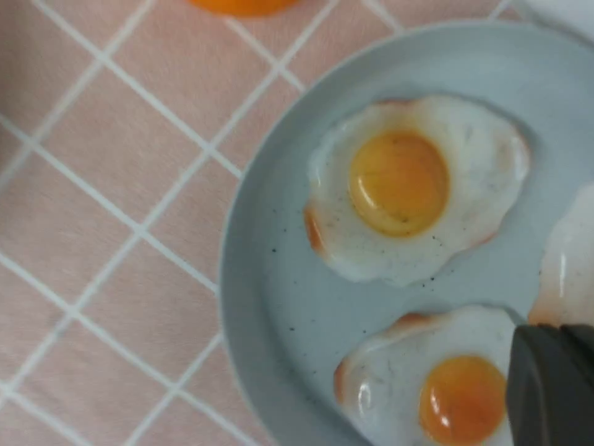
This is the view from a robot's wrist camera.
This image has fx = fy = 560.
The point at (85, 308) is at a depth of 223 mm.
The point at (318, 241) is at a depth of 220 mm.
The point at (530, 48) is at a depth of 207 mm.
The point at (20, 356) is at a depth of 224 mm.
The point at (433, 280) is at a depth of 226 mm.
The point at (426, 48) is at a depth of 210 mm.
